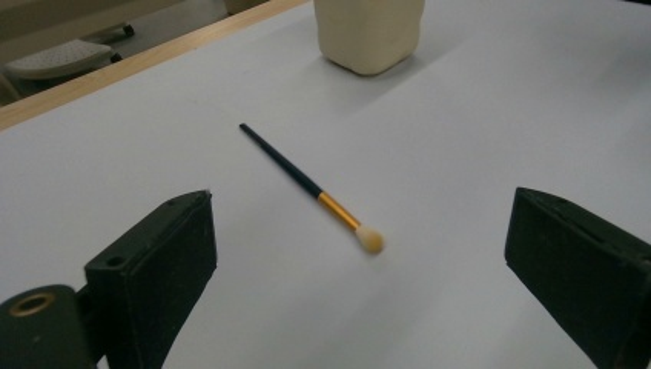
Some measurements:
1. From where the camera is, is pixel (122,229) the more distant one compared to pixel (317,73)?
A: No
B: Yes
A
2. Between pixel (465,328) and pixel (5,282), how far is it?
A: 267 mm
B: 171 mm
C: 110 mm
A
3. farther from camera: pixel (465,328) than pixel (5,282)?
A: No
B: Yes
A
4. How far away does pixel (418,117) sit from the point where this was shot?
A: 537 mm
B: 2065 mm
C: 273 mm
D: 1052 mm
C
